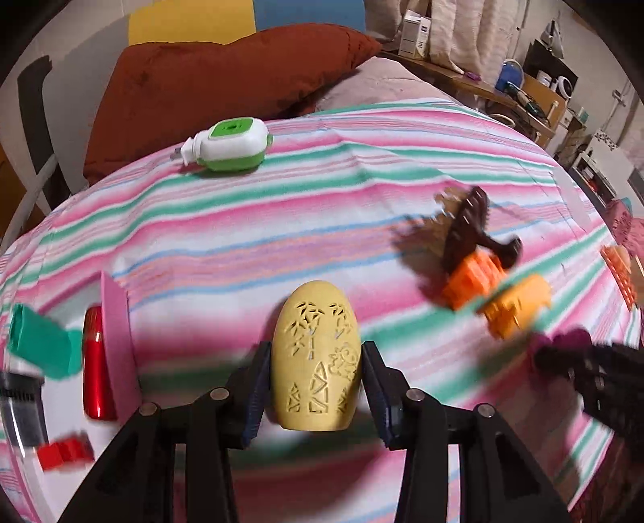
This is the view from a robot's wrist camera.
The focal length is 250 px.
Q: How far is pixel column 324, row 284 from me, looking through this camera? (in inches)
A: 4.9
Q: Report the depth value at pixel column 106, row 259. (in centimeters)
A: 15.1
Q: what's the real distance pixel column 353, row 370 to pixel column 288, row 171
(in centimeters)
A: 17.5
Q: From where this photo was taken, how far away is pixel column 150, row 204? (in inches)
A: 6.9
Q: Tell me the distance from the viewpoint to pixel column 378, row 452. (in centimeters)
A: 10.2
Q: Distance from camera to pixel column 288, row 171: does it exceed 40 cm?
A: No
